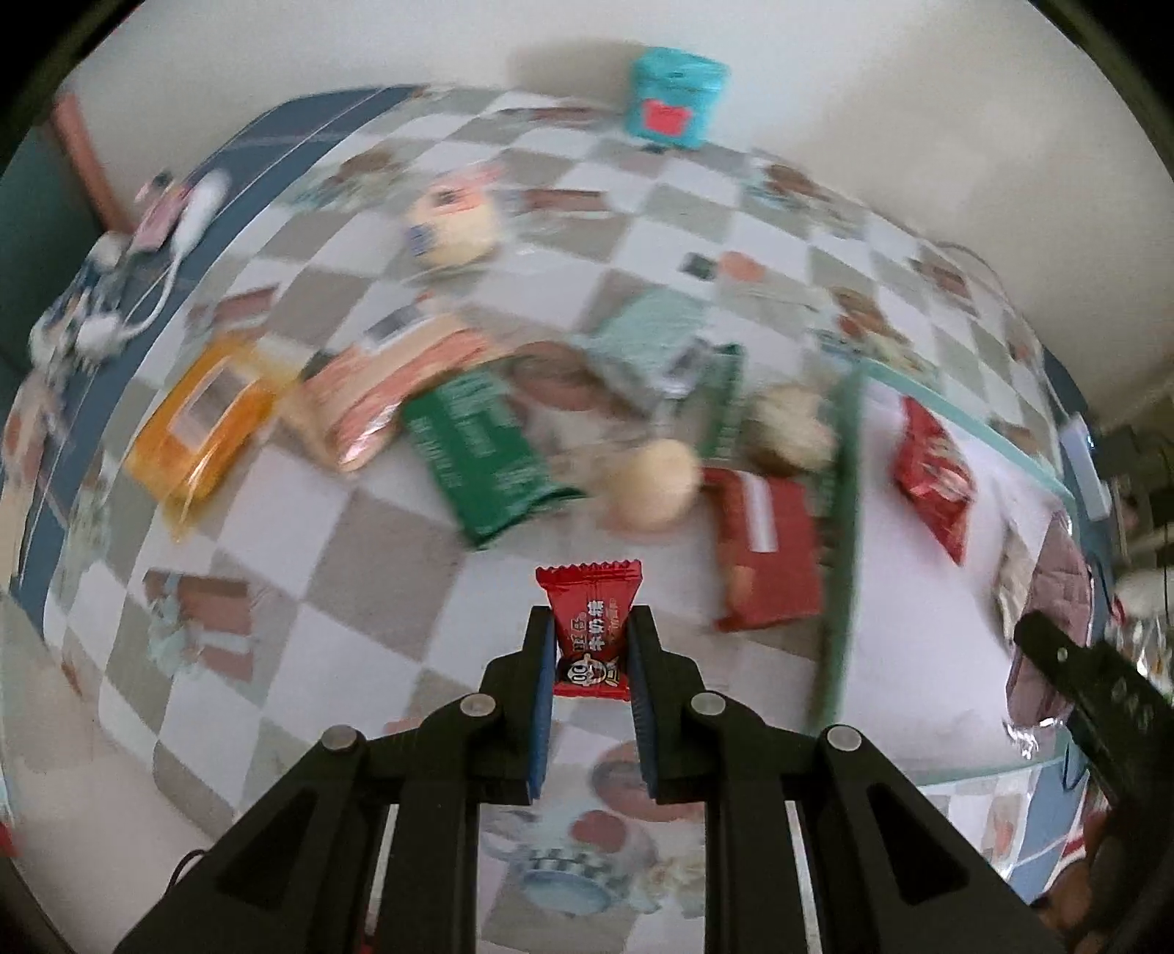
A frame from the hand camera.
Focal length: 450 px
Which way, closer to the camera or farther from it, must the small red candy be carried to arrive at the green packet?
farther
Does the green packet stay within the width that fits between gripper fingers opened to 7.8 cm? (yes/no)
yes
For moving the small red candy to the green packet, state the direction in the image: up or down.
up
